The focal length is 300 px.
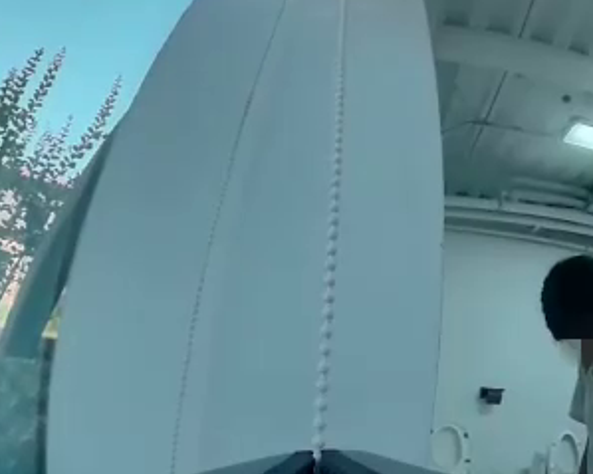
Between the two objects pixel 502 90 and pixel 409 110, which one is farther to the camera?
pixel 502 90

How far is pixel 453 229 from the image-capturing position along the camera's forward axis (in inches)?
103.41

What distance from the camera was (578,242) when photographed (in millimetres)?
2216

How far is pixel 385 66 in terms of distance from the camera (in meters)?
0.302

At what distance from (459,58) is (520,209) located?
4.548 feet

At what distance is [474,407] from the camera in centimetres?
192.1

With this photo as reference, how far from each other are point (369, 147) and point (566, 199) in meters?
2.858

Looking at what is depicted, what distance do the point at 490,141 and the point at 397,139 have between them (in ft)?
7.576

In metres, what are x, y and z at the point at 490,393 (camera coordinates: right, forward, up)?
(1.585, 1.912, -1.196)

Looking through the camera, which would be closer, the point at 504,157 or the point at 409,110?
the point at 409,110

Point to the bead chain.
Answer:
(336, 175)

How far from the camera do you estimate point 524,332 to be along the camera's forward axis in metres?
2.091

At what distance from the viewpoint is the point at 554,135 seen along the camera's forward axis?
1.746 meters

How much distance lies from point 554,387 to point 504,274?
3.576 feet

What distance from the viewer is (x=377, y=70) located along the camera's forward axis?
30.1 cm

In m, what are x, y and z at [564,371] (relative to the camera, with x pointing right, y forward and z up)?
(2.306, 1.838, -1.026)

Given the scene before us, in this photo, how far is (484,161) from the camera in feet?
7.270
